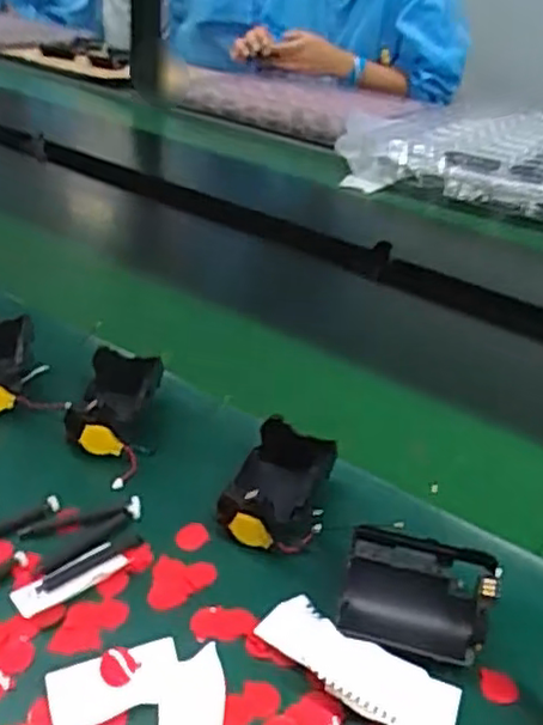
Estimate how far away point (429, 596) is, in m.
0.35
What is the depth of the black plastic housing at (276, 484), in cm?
42.6
